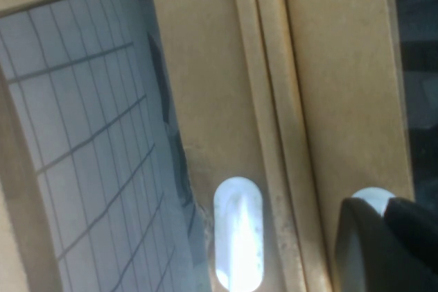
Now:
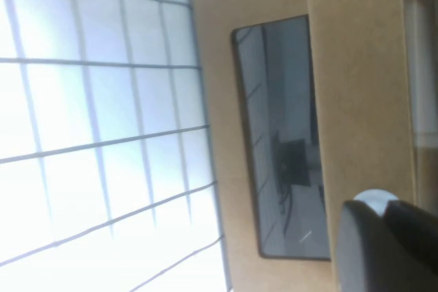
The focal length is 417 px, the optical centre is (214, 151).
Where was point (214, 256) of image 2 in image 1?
out of view
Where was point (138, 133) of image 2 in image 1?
out of view
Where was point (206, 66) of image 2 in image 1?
out of view
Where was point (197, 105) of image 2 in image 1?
out of view
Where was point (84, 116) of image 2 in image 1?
out of view
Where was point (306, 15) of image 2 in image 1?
out of view
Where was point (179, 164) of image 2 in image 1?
out of view
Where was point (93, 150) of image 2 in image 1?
out of view
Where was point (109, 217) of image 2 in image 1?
out of view
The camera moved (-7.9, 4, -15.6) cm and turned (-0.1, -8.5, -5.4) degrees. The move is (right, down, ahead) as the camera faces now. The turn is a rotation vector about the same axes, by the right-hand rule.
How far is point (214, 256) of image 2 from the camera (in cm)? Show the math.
In image 1: out of view, so can't triangulate
Depth by eye ≈ 35.3 cm
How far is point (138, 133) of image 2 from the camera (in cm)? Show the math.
In image 1: out of view, so can't triangulate
Depth by eye ≈ 28.5 cm
